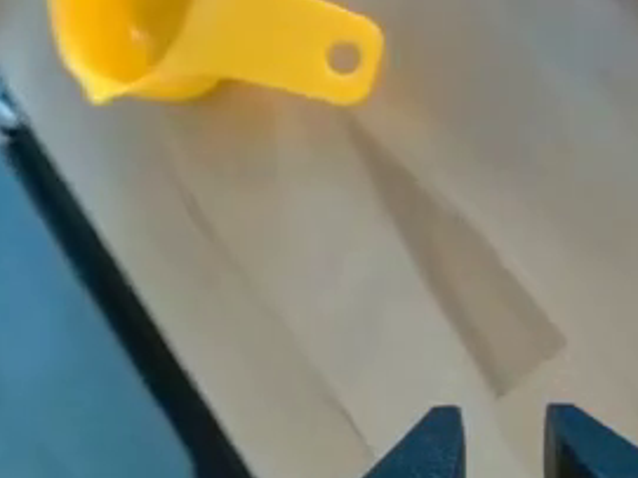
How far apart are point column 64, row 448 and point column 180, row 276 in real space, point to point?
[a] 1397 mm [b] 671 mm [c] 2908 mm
a
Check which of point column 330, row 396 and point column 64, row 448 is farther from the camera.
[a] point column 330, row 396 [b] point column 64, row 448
b
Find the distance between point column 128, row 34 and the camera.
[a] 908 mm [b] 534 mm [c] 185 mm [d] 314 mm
d
